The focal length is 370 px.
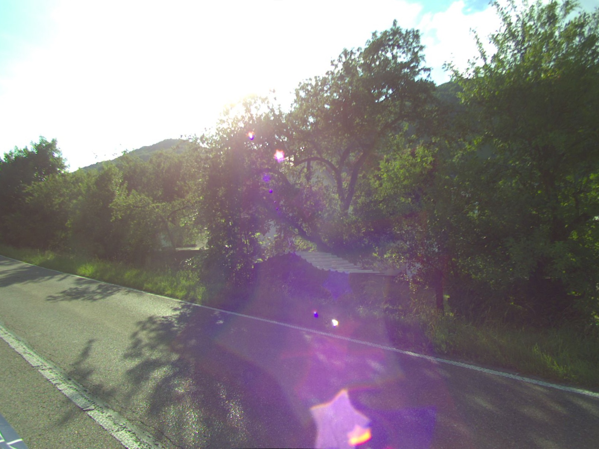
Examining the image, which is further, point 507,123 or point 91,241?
point 91,241

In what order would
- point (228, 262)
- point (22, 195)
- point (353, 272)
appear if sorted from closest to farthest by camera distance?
point (353, 272), point (228, 262), point (22, 195)

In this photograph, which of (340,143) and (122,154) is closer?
(340,143)

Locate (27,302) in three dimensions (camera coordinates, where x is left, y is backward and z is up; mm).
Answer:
(5514, -7292, -1541)

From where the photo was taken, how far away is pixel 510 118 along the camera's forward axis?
6285 millimetres

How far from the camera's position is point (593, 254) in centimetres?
502

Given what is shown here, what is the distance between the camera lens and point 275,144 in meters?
9.63

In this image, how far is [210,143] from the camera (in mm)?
10226

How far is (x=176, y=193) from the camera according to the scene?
21.5 meters

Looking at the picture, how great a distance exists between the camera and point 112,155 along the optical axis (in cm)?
2573

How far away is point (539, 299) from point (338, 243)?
200 inches

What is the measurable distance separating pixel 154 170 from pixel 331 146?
1418cm

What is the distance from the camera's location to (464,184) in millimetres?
6046

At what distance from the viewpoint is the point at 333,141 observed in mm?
11221

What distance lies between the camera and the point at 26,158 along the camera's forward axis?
2880 centimetres

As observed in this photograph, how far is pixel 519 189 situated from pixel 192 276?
917cm

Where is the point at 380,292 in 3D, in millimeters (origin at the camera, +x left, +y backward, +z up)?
(-3151, -14890, -2584)

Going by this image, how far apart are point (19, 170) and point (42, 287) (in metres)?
24.7

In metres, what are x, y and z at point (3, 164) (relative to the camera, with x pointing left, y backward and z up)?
(22.90, -27.73, 4.50)

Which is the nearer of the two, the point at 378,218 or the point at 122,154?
the point at 378,218

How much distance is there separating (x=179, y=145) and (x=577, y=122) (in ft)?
34.8

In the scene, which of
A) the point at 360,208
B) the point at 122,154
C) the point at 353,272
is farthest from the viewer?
the point at 122,154

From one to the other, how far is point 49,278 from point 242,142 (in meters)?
7.42
